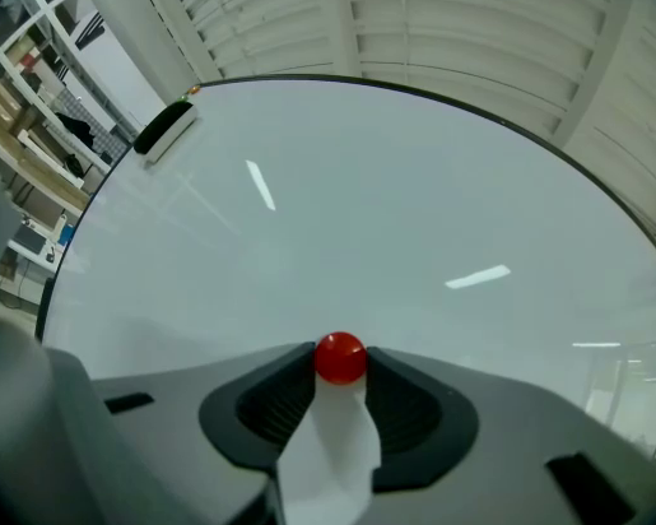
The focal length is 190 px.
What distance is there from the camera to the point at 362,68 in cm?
97.8

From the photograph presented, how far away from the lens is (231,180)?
0.172 meters

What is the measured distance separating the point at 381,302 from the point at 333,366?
1.91 inches

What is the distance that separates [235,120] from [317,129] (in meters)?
0.135

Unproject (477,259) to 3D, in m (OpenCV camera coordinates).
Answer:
(0.107, -0.001, 0.117)

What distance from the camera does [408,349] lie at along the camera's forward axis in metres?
0.107

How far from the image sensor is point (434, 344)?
0.347ft

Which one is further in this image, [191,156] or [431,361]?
[191,156]

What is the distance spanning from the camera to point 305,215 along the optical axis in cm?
14.6

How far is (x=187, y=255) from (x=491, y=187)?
0.914ft

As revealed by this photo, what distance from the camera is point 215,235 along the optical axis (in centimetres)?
15.3

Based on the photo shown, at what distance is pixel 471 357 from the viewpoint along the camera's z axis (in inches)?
3.88

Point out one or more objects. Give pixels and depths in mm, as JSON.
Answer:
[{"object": "red magnet", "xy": [340, 357], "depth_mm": 107}]

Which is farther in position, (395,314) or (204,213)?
(204,213)

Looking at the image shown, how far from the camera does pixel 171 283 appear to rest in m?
0.145

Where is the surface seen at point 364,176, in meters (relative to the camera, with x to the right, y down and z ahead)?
(0.031, -0.073, 0.151)

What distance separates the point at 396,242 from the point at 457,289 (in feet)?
0.175

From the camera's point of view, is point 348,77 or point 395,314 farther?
point 348,77
